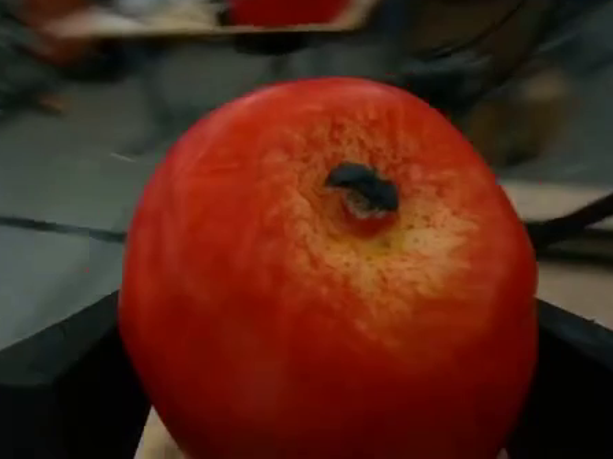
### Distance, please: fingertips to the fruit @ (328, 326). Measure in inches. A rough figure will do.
2

